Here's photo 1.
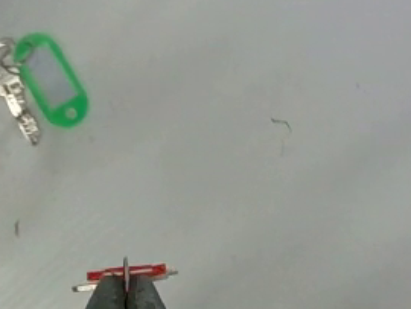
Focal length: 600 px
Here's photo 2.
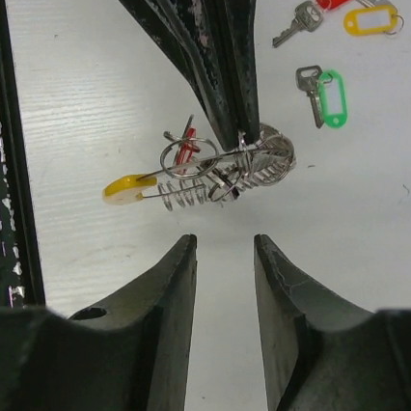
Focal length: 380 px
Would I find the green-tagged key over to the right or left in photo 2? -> Right
